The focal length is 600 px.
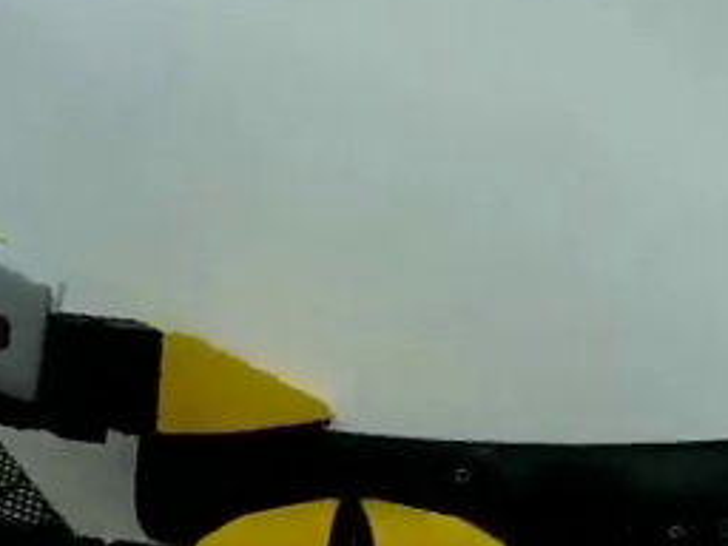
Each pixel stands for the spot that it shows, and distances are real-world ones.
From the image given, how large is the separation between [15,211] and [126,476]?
0.107 meters

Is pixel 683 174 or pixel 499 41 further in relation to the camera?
pixel 499 41

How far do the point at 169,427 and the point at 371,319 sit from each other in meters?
0.062

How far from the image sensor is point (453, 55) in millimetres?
154

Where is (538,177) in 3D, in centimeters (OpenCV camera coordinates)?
(4.3, -2.3, 14.2)

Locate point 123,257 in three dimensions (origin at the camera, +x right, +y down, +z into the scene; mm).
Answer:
(-74, -4, 175)

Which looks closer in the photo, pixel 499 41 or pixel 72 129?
pixel 499 41

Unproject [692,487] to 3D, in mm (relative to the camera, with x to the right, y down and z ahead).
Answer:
(69, 46, 107)

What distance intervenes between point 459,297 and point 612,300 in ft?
0.121

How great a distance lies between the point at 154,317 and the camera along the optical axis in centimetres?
16.7

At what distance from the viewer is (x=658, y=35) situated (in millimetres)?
137

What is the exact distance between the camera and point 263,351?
156 millimetres

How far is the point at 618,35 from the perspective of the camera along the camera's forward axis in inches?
5.52

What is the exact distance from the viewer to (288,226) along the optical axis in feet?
0.524

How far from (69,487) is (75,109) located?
0.430ft

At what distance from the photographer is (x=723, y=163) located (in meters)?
0.127

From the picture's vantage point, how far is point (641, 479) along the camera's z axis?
4.40 inches

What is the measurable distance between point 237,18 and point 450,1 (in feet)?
0.228

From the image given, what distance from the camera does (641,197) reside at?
13.3cm

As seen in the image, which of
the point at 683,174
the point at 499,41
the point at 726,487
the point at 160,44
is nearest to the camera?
the point at 726,487

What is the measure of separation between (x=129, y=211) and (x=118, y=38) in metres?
0.070

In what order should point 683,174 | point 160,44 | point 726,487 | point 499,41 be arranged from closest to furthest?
point 726,487 < point 683,174 < point 499,41 < point 160,44

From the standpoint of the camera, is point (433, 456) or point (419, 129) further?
point (419, 129)
